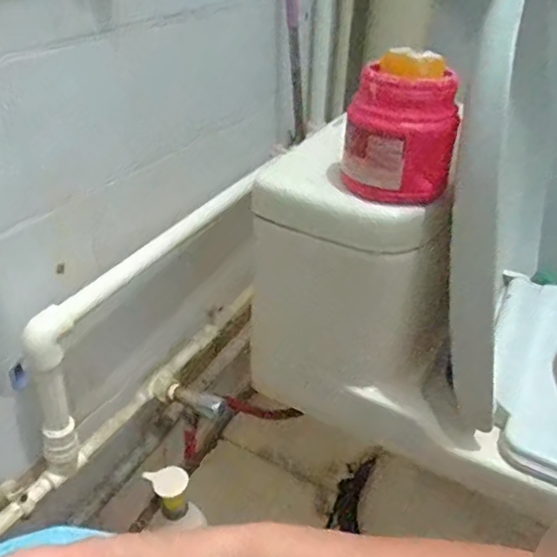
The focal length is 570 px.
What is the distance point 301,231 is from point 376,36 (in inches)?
33.40

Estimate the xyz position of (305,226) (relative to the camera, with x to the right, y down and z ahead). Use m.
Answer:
(0.026, -0.051, 0.566)

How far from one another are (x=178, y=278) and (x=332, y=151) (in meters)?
0.237

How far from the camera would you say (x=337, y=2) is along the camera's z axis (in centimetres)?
110.2

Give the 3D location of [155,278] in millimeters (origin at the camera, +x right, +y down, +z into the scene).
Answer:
(-152, -1, 706)

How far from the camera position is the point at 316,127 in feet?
3.482

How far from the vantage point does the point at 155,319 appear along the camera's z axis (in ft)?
2.435

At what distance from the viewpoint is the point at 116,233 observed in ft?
2.603

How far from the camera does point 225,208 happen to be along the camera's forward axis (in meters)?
0.599

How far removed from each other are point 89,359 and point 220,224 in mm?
302

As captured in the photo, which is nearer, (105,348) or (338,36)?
(105,348)

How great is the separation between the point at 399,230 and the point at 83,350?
0.468 meters

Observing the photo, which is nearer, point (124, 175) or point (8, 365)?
point (8, 365)

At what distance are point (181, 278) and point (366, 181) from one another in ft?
0.921

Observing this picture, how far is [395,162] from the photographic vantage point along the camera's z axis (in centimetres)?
49.5

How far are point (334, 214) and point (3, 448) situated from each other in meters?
0.442

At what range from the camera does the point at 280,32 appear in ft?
2.763

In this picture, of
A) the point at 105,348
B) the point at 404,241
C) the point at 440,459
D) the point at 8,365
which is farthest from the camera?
the point at 105,348

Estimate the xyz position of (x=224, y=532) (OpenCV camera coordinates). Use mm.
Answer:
(-30, 142, 321)

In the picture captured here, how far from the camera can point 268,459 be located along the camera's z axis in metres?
1.044

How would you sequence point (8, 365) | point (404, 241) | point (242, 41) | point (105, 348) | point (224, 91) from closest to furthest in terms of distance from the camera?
point (8, 365), point (404, 241), point (105, 348), point (242, 41), point (224, 91)

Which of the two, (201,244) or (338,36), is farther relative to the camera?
(338,36)

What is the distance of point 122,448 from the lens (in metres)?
0.787
